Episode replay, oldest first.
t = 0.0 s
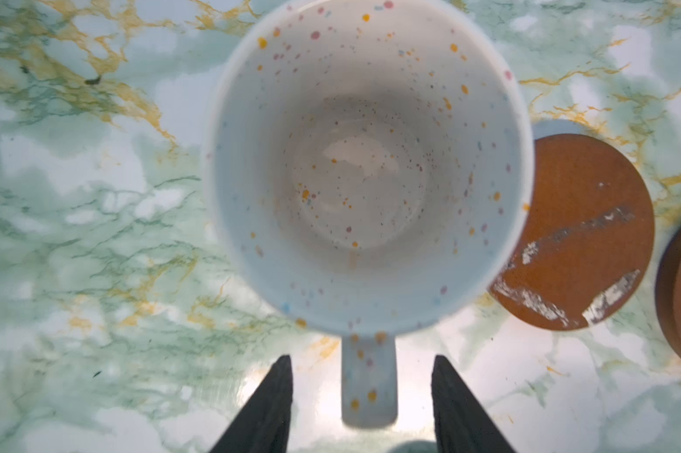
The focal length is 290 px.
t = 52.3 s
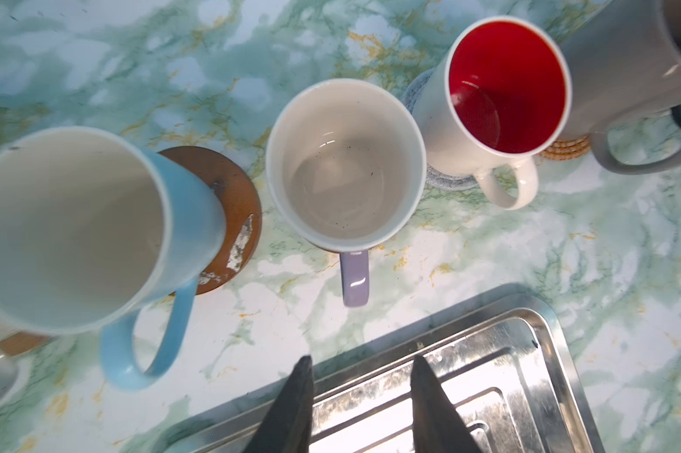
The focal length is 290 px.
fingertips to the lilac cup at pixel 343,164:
Left by 1.1 cm, up by 0.6 cm, forward by 16.9 cm
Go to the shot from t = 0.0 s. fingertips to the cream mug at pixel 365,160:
10.3 cm
